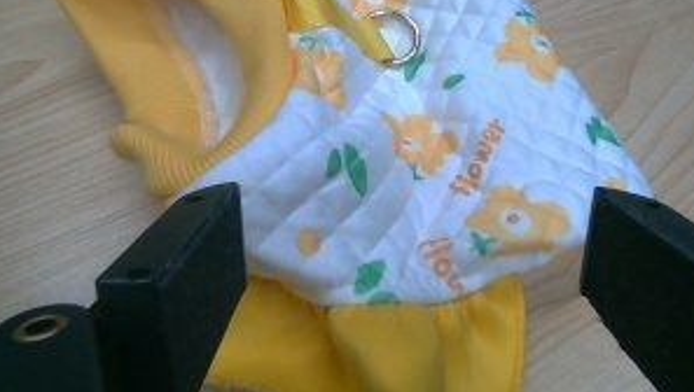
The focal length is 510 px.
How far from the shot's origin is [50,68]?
0.186m

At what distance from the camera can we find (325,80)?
15.2 centimetres

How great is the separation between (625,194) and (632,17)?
7.34 inches

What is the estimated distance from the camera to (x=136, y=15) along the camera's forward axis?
0.174 m

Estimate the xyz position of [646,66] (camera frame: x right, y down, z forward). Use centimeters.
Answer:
(13.3, -5.8, 21.9)

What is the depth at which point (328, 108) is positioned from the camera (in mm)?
141

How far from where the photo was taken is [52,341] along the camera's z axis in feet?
0.208

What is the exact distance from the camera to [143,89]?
16.5cm

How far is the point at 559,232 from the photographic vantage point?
13.9 centimetres

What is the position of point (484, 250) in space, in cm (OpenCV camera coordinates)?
(3.7, 1.5, 13.6)

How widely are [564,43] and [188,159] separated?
0.578 feet

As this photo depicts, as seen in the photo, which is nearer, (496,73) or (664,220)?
(664,220)

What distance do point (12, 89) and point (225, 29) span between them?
0.081 metres

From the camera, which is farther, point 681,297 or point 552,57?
point 552,57

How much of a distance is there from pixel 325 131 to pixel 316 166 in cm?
1.2

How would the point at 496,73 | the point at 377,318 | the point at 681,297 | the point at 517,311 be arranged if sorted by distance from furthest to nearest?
the point at 496,73
the point at 517,311
the point at 377,318
the point at 681,297

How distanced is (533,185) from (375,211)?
0.164 ft

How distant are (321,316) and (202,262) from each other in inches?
2.24

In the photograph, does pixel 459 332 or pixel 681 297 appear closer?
pixel 681 297

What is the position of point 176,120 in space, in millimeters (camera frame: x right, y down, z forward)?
(-54, -24, 163)

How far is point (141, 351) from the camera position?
68 millimetres

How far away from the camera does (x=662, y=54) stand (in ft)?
0.736

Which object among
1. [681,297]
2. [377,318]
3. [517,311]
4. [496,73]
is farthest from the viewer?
[496,73]
